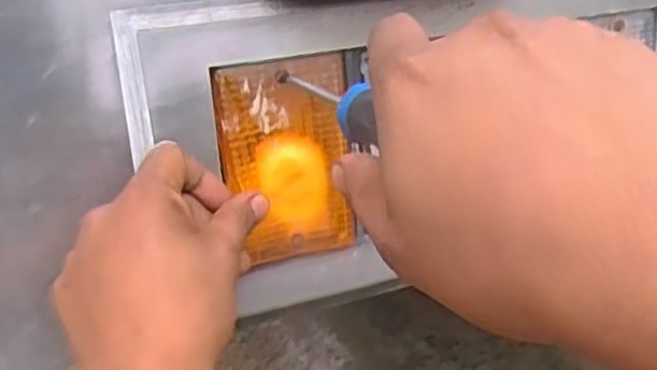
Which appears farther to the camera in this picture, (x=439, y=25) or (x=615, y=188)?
(x=439, y=25)

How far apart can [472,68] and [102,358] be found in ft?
0.713

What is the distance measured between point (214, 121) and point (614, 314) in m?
0.282

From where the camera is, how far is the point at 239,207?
39.8 cm

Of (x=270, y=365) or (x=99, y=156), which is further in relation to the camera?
(x=270, y=365)

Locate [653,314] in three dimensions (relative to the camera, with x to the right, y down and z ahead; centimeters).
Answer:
(6.7, 2.7, 15.0)

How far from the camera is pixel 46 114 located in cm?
36.5

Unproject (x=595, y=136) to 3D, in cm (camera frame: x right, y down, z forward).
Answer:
(6.4, -1.2, 17.4)

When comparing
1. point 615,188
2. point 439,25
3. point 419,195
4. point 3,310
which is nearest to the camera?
point 615,188

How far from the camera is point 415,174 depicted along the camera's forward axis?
0.199 meters

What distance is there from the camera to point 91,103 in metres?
0.373

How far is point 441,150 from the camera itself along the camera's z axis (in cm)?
19.4

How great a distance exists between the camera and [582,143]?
0.571ft

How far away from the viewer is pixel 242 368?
1.431 metres

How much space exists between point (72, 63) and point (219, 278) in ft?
0.422

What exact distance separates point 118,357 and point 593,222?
0.749 ft

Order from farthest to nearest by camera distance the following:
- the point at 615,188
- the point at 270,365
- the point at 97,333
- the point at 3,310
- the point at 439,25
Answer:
the point at 270,365 → the point at 439,25 → the point at 3,310 → the point at 97,333 → the point at 615,188

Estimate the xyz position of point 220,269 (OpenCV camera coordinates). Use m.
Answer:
(-0.052, 0.041, 0.355)

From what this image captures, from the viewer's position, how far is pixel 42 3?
349mm

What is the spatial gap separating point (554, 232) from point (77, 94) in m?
0.274

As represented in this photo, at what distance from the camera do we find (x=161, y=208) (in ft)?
1.132

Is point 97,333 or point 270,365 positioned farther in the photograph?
point 270,365

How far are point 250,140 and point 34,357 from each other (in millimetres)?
168
